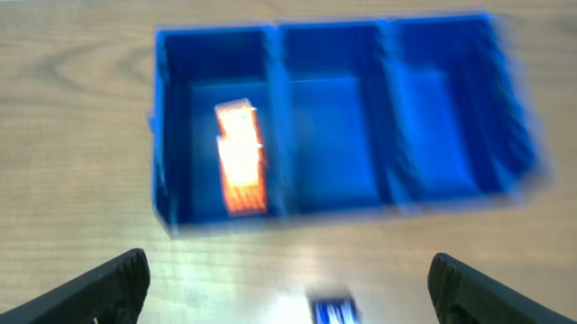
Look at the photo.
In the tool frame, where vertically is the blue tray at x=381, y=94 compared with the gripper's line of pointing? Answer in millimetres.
up: 11 millimetres
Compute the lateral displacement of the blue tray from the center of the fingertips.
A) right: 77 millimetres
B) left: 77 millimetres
A) right: 77 millimetres
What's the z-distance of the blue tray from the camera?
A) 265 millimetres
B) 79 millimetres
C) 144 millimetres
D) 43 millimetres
A) 265 millimetres
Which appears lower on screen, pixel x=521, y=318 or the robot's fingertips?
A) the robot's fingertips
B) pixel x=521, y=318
B) pixel x=521, y=318
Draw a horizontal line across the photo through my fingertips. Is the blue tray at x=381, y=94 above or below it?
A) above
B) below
A) above
